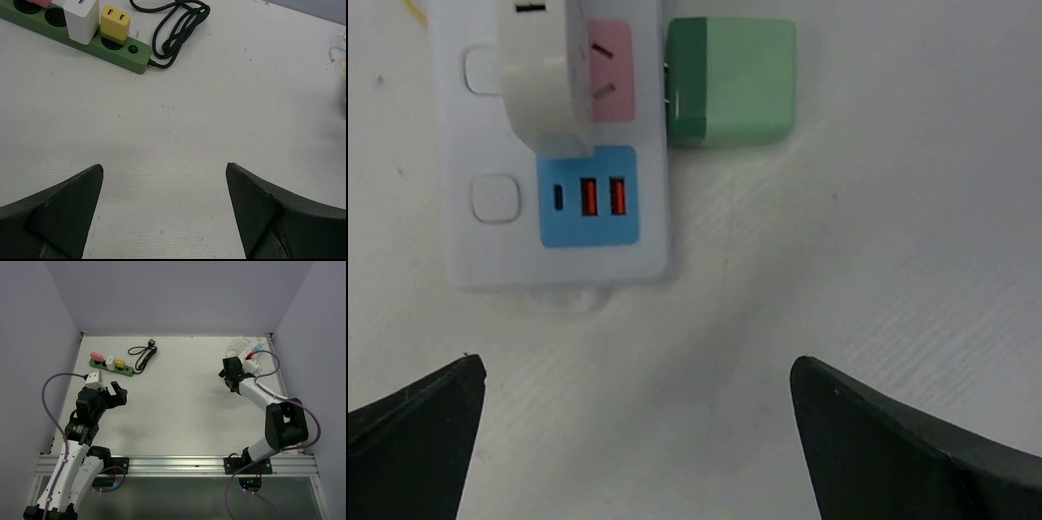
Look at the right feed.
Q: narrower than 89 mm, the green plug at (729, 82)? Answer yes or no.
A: yes
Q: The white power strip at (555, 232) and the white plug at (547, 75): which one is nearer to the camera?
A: Going with the white plug.
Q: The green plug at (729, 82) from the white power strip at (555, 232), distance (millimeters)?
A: Close to 79 mm.
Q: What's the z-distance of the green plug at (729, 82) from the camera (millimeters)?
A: Estimated at 183 mm.
